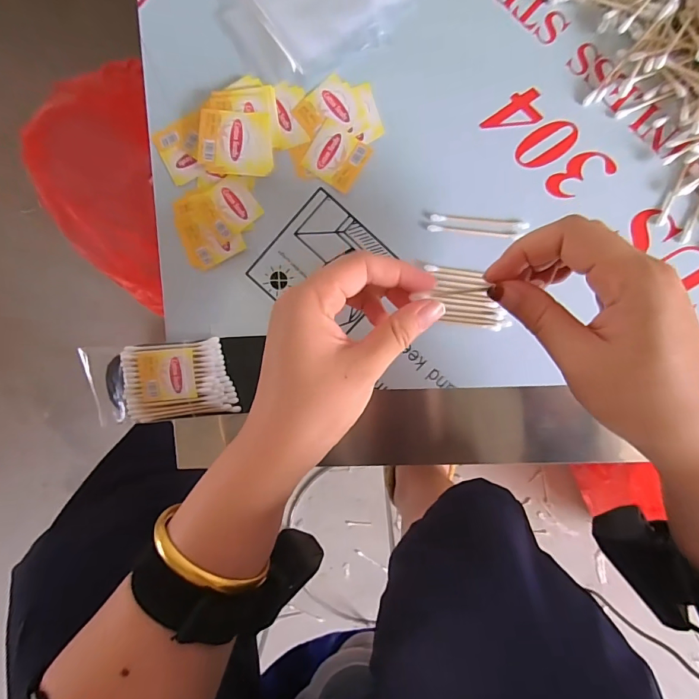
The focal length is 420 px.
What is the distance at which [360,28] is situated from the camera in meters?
0.307

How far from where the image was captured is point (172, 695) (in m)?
0.195

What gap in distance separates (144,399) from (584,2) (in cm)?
43.7

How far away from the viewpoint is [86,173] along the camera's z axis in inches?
22.38

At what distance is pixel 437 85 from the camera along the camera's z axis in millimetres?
313

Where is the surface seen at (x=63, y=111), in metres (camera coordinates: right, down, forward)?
(-0.373, -0.311, 0.546)

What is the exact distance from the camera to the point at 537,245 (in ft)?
0.685

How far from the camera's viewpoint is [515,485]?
809mm

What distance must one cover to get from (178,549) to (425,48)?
1.200 feet

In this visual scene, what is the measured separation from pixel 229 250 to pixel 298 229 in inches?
2.25

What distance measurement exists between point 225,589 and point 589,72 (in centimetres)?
40.8

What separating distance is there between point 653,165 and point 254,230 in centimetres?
29.9

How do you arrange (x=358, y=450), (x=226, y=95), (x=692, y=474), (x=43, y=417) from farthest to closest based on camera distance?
(x=43, y=417)
(x=358, y=450)
(x=226, y=95)
(x=692, y=474)

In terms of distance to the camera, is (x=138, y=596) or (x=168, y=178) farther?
(x=168, y=178)

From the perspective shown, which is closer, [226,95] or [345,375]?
[345,375]

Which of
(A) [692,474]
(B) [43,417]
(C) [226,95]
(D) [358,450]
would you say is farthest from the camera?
(B) [43,417]

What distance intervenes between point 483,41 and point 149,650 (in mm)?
428

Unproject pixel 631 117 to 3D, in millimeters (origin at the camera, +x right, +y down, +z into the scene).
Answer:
(205, -169, 304)

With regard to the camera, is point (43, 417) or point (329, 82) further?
point (43, 417)

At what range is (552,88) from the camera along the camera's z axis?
1.004 feet

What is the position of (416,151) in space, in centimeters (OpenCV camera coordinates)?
(5.1, -14.9, 31.6)

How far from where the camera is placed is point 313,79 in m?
0.313

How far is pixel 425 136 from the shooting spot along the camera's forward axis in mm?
315
